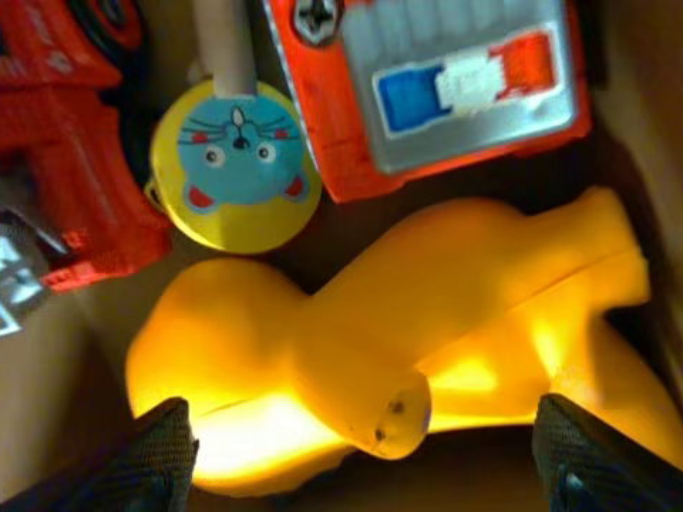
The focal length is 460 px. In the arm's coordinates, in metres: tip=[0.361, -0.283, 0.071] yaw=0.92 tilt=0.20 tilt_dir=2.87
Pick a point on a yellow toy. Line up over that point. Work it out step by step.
Yellow toy: pixel (454, 324)
Going straight down, the gripper lands at: (363, 420)
Offset right in the image ~ 0.018 m
Offset up in the image ~ 0.018 m
Image right, in the arm's axes = (cos(yaw), sin(yaw)) = (cos(0.92), sin(0.92)) = (0.606, 0.796)
Image up, in the arm's axes = (-sin(yaw), cos(yaw)) = (-0.796, 0.606)
Move = offset right * image right + offset up * image up = 0.018 * (0.606, 0.796) + 0.018 * (-0.796, 0.606) = (-0.003, 0.025) m
Target = tip + move = (0.361, -0.283) + (-0.003, 0.025) = (0.358, -0.258) m
Distance to move = sqrt((-0.003)**2 + 0.025**2) = 0.025 m
Lined up already (within 0.02 m)? 0.025 >= 0.02, so no
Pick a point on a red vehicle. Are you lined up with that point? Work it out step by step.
Red vehicle: pixel (43, 49)
Going straight down, the gripper lands at: (363, 420)
Offset right in the image ~ -0.078 m
Offset up in the image ~ 0.075 m
Image right, in the arm's axes = (cos(yaw), sin(yaw)) = (cos(0.92), sin(0.92)) = (0.606, 0.796)
Image up, in the arm's axes = (-sin(yaw), cos(yaw)) = (-0.796, 0.606)
Move = offset right * image right + offset up * image up = -0.078 * (0.606, 0.796) + 0.075 * (-0.796, 0.606) = (-0.107, -0.017) m
Target = tip + move = (0.361, -0.283) + (-0.107, -0.017) = (0.254, -0.300) m
Distance to move = sqrt((-0.107)**2 + (-0.017)**2) = 0.108 m
Lined up (within 0.02 m)? 0.108 >= 0.02, so no
